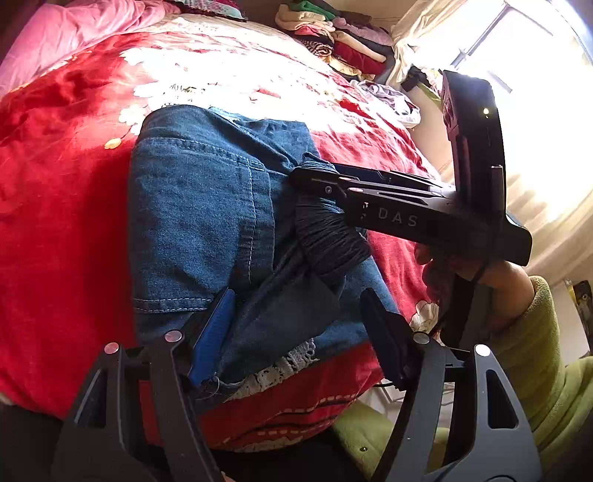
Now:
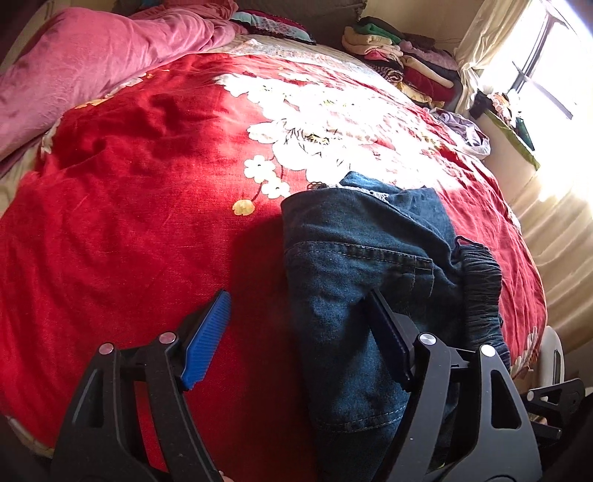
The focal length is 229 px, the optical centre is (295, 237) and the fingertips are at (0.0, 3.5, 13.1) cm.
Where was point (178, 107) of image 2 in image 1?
[84, 79]
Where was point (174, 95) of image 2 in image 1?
[84, 70]
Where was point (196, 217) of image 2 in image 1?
[77, 154]
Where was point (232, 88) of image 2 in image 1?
[130, 59]
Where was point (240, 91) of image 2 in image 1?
[138, 60]
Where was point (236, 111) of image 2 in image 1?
[129, 76]
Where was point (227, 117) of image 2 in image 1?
[120, 81]
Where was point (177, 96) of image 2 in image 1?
[86, 70]
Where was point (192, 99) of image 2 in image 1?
[95, 70]
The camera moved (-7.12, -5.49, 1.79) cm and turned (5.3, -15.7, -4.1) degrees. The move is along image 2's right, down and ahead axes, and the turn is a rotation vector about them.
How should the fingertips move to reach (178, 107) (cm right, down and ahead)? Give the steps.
Match in image 1: (84, 79)
Lens distortion: too large to triangulate
Depth ~ 19.3 cm
Right of the camera ~ -12.6 cm
Down from the camera ~ -13.9 cm
Offset = (right, down, depth) - fingertips = (-12.6, -13.9, 19.3) - (0.0, 3.5, 13.1) = (-12.6, -17.4, 6.2) cm
Between the fingers? no
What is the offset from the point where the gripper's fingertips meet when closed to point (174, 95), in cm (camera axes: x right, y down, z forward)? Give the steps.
Match in image 1: (84, 70)
Lens distortion: too large to triangulate
Depth ~ 19.7 cm
Right of the camera ~ -13.8 cm
Down from the camera ~ -16.1 cm
Offset = (right, down, depth) - fingertips = (-13.8, -16.1, 19.7) - (0.0, 3.5, 13.1) = (-13.8, -19.6, 6.6) cm
Between the fingers? no
